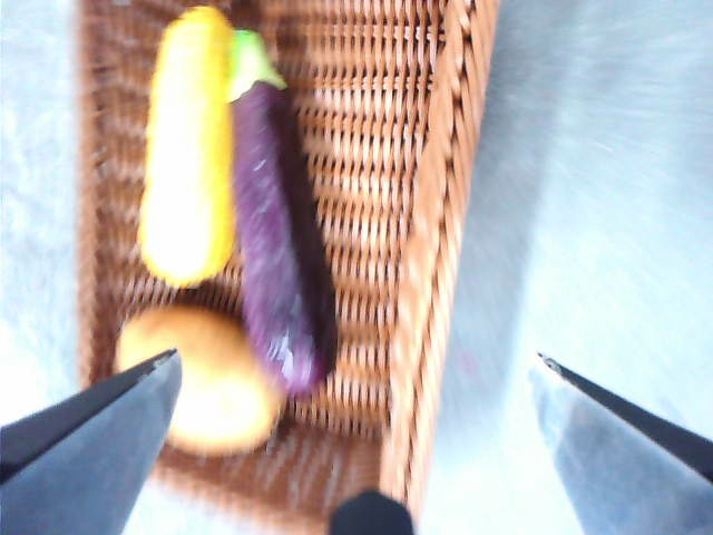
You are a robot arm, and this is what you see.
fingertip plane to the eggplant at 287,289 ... 9.0 cm
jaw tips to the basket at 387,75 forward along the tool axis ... 13.5 cm
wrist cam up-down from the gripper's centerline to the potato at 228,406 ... 7.7 cm down
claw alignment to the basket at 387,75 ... 1.1 cm to the right, 7.0 cm up
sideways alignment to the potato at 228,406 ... 6.5 cm to the left
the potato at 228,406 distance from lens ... 24.1 cm
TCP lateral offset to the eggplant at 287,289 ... 3.4 cm to the left
